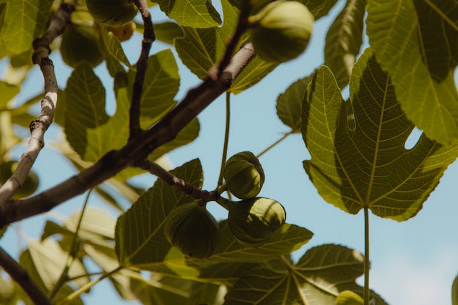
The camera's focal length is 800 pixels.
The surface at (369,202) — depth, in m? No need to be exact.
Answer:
0.66 m
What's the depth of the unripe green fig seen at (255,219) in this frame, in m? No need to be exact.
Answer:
0.57 m
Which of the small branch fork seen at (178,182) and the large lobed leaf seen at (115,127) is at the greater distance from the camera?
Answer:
the large lobed leaf
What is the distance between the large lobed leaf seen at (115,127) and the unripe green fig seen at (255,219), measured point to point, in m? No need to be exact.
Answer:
0.23 m
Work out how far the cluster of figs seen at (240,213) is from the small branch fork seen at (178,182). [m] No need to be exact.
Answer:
0.07 m
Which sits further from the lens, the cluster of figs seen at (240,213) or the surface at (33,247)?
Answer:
the surface at (33,247)
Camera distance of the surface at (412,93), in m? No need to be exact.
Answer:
0.51 m
